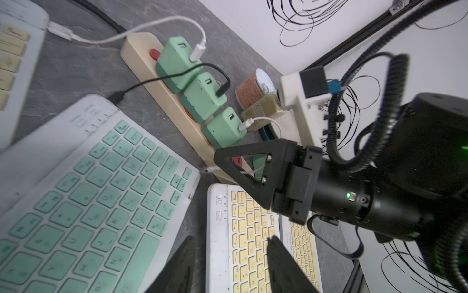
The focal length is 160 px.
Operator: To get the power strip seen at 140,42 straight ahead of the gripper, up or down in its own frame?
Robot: up
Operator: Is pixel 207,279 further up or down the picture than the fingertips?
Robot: down
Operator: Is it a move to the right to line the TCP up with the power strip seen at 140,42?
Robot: nope
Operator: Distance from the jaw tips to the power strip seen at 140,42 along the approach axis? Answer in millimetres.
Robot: about 174 millimetres
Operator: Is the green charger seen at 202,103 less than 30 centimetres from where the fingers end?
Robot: yep
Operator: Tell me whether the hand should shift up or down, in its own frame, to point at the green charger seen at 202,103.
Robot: up
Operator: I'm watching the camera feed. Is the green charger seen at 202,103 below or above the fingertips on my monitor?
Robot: above
